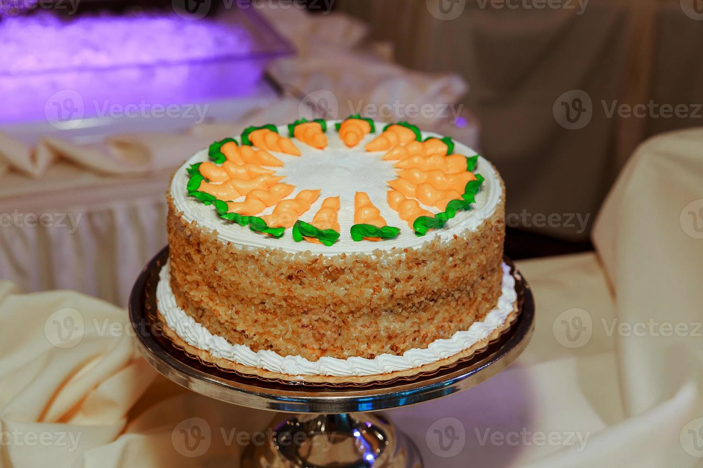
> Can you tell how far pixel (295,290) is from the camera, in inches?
32.1 in
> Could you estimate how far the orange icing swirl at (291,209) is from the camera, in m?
0.852 m
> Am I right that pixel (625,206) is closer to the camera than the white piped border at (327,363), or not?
No
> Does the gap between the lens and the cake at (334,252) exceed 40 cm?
Yes
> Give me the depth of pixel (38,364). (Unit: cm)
98.6 cm
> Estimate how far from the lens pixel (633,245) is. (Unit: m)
1.092 m
